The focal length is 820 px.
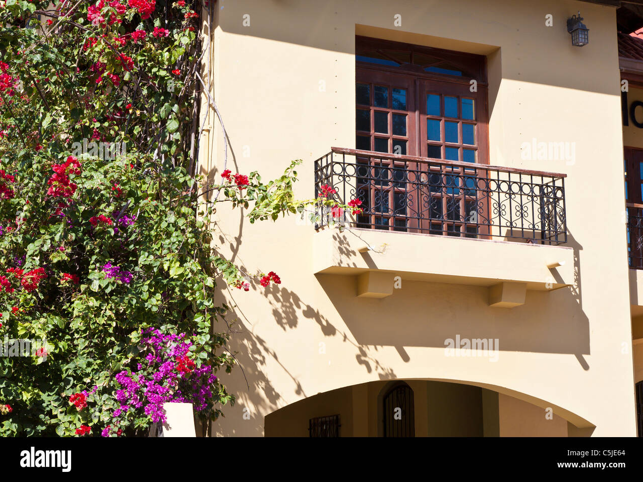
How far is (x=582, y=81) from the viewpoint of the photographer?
925 centimetres

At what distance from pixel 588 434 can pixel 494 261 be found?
7.33 ft

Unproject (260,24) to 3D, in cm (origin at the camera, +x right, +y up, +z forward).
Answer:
(-60, 212, 802)

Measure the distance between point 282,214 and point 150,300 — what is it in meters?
1.75

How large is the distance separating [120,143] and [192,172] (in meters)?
0.75

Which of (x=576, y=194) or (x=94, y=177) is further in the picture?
(x=576, y=194)

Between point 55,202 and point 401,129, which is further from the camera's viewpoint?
point 401,129

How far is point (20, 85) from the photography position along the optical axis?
761 cm

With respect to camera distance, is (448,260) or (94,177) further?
(448,260)

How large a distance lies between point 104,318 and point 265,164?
2.23m

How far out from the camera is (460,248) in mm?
7908

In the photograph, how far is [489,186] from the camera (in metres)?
8.44

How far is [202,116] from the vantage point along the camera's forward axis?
8080 mm

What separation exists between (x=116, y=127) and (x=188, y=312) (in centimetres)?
196

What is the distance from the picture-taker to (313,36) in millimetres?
8227

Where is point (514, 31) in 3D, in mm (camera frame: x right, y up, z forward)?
(2146, 2333, 9083)

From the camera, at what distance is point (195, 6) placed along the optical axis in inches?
329

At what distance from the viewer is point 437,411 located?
1053cm

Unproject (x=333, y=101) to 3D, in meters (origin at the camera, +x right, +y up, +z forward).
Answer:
(0.12, 1.40, 8.20)

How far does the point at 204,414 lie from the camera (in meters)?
6.87

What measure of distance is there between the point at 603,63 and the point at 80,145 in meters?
5.87
